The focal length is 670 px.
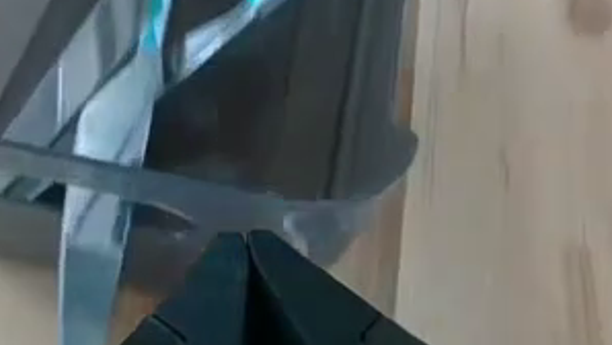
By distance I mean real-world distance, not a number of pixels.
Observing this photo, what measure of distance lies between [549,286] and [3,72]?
0.194m

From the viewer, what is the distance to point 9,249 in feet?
0.616

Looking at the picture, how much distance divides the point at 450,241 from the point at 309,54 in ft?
0.279

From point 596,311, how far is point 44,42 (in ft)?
0.674

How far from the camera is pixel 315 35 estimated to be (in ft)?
0.841

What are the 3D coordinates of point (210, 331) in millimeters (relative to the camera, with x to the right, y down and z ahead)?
(-10, 17, 69)

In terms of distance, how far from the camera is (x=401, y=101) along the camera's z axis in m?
0.245

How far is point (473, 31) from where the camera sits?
266 mm

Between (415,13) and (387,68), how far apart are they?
3.4cm

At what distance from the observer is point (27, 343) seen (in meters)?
0.182

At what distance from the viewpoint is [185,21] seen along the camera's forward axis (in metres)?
0.252

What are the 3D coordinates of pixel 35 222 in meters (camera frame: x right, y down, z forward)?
(-0.070, 0.013, 0.166)

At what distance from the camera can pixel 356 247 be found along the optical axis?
212 mm

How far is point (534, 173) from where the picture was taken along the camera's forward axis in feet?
0.772

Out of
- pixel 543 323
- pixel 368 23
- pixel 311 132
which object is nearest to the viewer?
pixel 543 323

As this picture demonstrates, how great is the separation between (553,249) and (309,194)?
76 millimetres

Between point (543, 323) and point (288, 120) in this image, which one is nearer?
point (543, 323)

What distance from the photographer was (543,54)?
264mm

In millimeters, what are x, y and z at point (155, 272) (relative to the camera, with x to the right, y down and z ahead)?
(-41, 27, 178)

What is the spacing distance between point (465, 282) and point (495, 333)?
0.65 inches

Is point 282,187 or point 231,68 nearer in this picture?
point 282,187

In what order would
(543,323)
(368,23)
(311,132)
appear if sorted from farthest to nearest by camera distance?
(368,23) > (311,132) > (543,323)

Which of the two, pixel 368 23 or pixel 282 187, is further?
pixel 368 23
